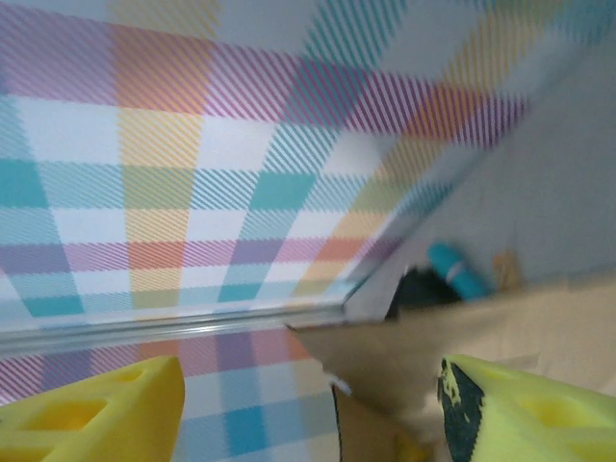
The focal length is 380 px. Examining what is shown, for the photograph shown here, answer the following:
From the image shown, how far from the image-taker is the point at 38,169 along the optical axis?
1.406ft

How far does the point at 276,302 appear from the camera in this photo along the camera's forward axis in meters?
0.933

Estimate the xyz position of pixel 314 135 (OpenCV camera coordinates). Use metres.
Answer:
(0.014, -0.124, 0.481)

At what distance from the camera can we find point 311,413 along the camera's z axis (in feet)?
2.872

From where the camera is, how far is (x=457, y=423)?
0.271ft

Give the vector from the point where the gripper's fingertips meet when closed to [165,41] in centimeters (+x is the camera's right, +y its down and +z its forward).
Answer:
(-12.7, -20.8, 24.8)

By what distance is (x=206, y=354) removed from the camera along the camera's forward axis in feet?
2.864

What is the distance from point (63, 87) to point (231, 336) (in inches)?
26.95

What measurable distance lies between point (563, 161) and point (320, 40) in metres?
0.343

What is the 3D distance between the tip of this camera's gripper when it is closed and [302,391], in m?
0.875

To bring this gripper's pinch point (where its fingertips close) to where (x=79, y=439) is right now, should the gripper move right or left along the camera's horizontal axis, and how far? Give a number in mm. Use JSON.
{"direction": "left", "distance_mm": 36}

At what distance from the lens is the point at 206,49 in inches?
14.00

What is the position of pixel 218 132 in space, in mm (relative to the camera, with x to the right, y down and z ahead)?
(-99, -117, 442)

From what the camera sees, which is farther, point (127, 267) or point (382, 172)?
point (127, 267)

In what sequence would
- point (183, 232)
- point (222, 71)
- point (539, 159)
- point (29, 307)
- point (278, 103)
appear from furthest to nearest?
point (29, 307)
point (183, 232)
point (539, 159)
point (278, 103)
point (222, 71)

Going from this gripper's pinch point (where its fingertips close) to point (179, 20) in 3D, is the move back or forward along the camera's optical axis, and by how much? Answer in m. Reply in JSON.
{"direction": "forward", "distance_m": 0.235}

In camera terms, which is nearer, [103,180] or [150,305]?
[103,180]

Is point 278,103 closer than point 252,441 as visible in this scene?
Yes

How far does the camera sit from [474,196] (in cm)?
60.5

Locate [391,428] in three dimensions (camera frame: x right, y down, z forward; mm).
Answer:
(67, 150, 287)

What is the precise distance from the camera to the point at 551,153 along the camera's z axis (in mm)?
490

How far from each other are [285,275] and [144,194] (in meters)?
0.383

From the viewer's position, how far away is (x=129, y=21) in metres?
0.319

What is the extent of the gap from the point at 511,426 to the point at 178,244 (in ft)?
2.006

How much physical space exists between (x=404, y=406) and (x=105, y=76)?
38.8 cm

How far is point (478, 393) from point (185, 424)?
845 mm

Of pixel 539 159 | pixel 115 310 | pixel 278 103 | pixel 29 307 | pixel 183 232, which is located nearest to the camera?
pixel 278 103
